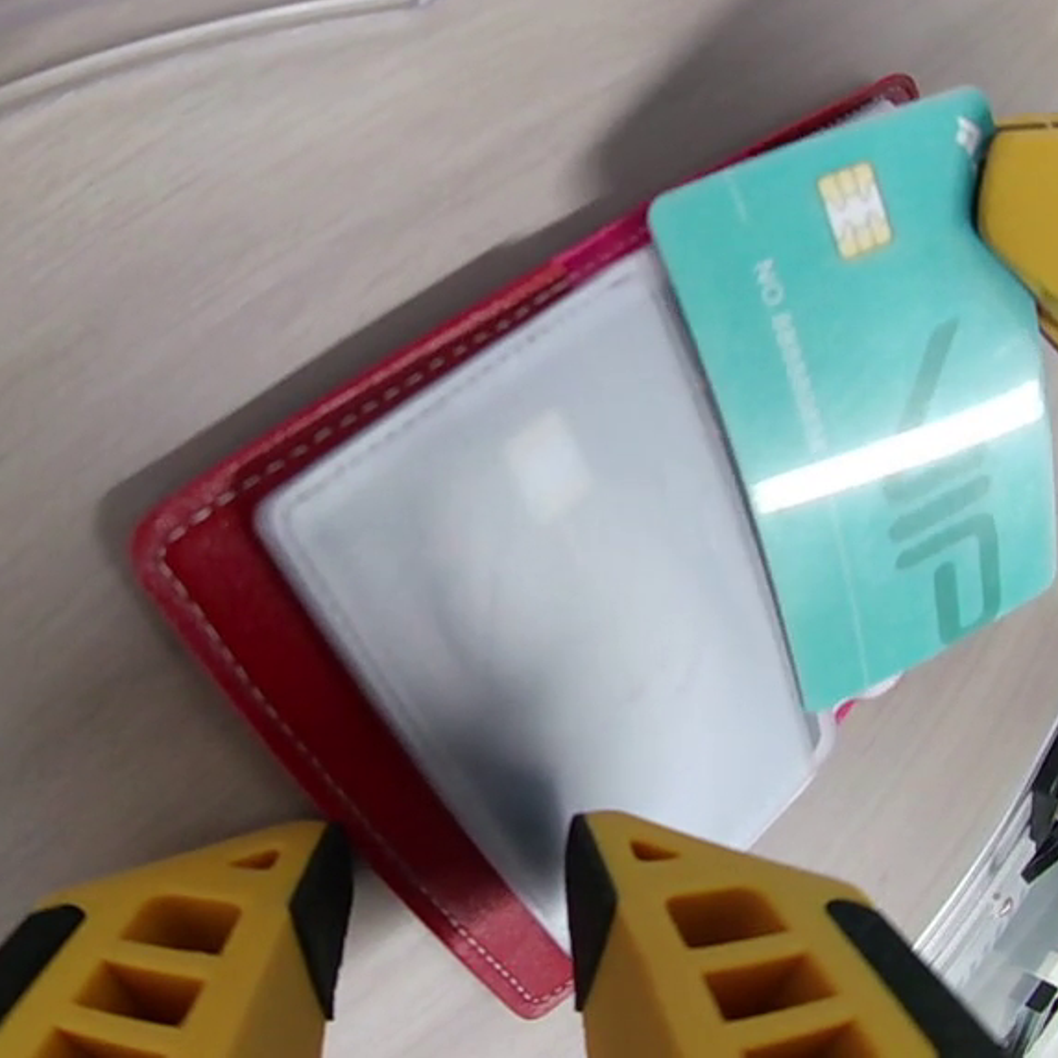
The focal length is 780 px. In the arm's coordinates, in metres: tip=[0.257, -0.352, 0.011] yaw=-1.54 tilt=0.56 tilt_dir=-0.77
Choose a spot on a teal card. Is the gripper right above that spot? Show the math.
Teal card: at (866, 416)
Where the gripper would land: (437, 862)
Error right in the image ≈ 0.053 m
Error up in the image ≈ 0.058 m
Image right, in the arm's axes = (cos(yaw), sin(yaw)) = (cos(-1.54), sin(-1.54)) = (0.031, -1.000)
Image up, in the arm's axes = (-sin(yaw), cos(yaw)) = (1.000, 0.031)
Move = error right * image right + error up * image up = 0.053 * (0.031, -1.000) + 0.058 * (1.000, 0.031) = (0.060, -0.051) m
New position = tip + move = (0.257, -0.352) + (0.060, -0.051) = (0.317, -0.403) m
Distance to move = sqrt(0.060^2 + (-0.051)^2) = 0.079 m
Lined up (within 0.02 m)? 0.079 >= 0.02, so no
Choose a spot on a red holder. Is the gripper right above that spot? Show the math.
Red holder: at (218, 571)
Where the gripper would land: (437, 862)
Error right in the image ≈ -0.026 m
Error up in the image ≈ 0.041 m
Image right, in the arm's axes = (cos(yaw), sin(yaw)) = (cos(-1.54), sin(-1.54)) = (0.031, -1.000)
Image up, in the arm's axes = (-sin(yaw), cos(yaw)) = (1.000, 0.031)
Move = error right * image right + error up * image up = -0.026 * (0.031, -1.000) + 0.041 * (1.000, 0.031) = (0.040, 0.027) m
New position = tip + move = (0.257, -0.352) + (0.040, 0.027) = (0.297, -0.325) m
Distance to move = sqrt(0.040^2 + 0.027^2) = 0.048 m
Lined up (within 0.02 m)? 0.048 >= 0.02, so no
